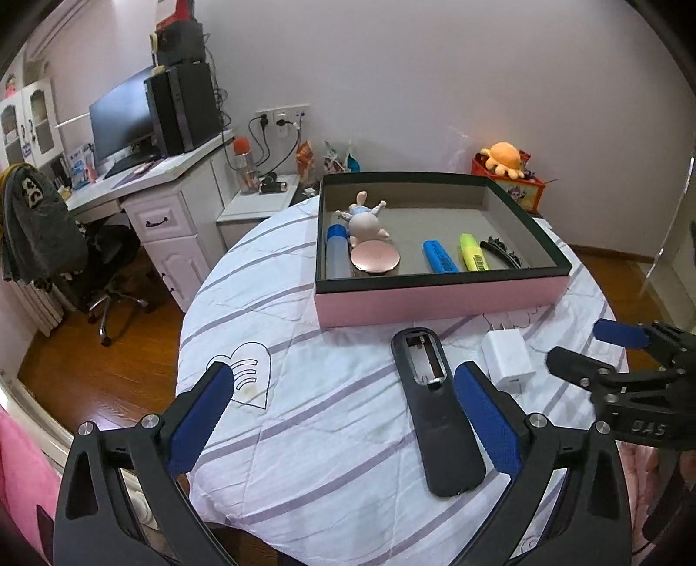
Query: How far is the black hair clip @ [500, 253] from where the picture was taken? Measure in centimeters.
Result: ~30.4cm
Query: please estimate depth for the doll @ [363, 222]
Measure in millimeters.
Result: ~311mm
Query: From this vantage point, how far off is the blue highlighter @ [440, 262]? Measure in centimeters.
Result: ~28.5cm
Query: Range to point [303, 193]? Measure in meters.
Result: ~1.131m
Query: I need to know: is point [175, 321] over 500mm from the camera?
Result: yes
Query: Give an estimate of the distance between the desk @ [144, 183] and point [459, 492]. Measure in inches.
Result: ~41.5in
